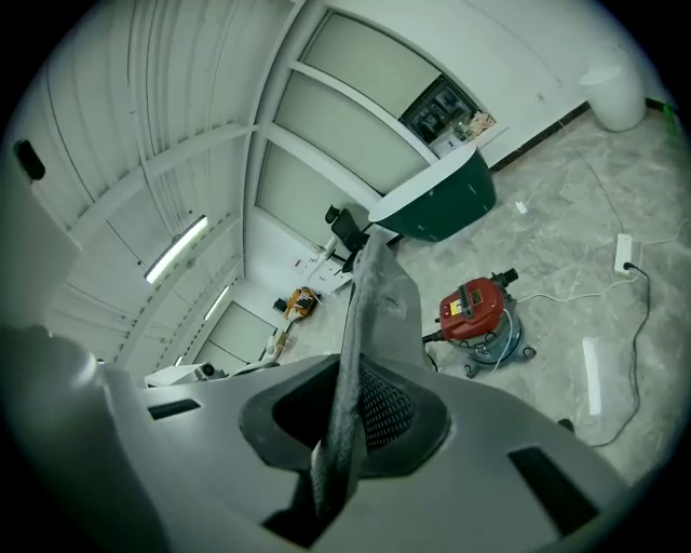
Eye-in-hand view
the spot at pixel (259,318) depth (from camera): 18.5 feet
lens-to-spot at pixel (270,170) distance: 7.8 feet
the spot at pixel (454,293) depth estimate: 2.1 feet
